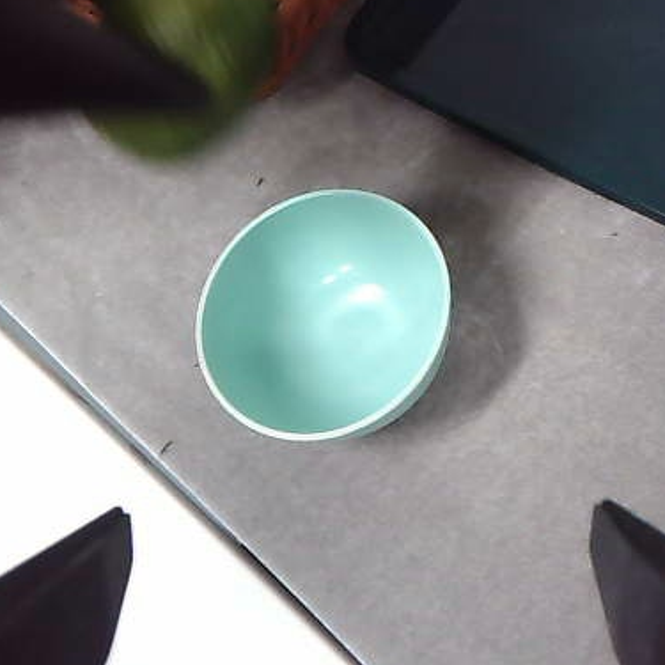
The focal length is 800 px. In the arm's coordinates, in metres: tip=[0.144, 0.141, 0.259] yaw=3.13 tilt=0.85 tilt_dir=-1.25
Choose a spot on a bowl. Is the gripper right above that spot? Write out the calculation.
Bowl: at (323, 316)
Where the gripper would land: (561, 633)
Offset right in the image ≈ -0.101 m
Offset up in the image ≈ 0.151 m
Image right, in the arm's axes = (cos(yaw), sin(yaw)) = (cos(3.13), sin(3.13)) = (-1.000, 0.012)
Image up, in the arm's axes = (-sin(yaw), cos(yaw)) = (-0.012, -1.000)
Move = offset right × image right + offset up × image up = -0.101 × (-1.000, 0.012) + 0.151 × (-0.012, -1.000) = (0.099, -0.152) m
New position = tip + move = (0.144, 0.141) + (0.099, -0.152) = (0.243, -0.011) m
Length of the move = √(0.099² + (-0.152)²) = 0.181 m
Lined up (within 0.02 m)? 0.181 ≥ 0.02, so no
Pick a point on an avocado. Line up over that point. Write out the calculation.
Avocado: at (183, 41)
Where the gripper would land: (561, 633)
Offset right in the image ≈ -0.071 m
Offset up in the image ≈ 0.154 m
Image right, in the arm's axes = (cos(yaw), sin(yaw)) = (cos(3.13), sin(3.13)) = (-1.000, 0.012)
Image up, in the arm's axes = (-sin(yaw), cos(yaw)) = (-0.012, -1.000)
Move = offset right × image right + offset up × image up = -0.071 × (-1.000, 0.012) + 0.154 × (-0.012, -1.000) = (0.069, -0.155) m
New position = tip + move = (0.144, 0.141) + (0.069, -0.155) = (0.213, -0.014) m
Length of the move = √(0.069² + (-0.155)²) = 0.170 m
Lined up before moving (within 0.02 m)? 0.170 ≥ 0.02, so no
